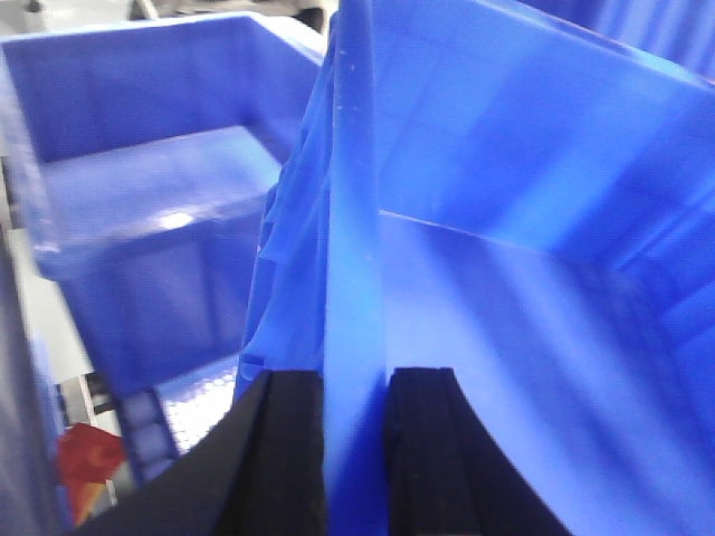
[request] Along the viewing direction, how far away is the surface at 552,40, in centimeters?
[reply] about 31.2 cm
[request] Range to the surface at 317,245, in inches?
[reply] about 7.7 in
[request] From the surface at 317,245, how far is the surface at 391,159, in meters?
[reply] about 0.171 m
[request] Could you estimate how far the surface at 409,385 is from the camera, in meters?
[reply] about 0.101 m
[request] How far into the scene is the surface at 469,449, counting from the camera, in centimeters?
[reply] about 8.4 cm
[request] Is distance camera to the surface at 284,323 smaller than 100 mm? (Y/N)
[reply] N
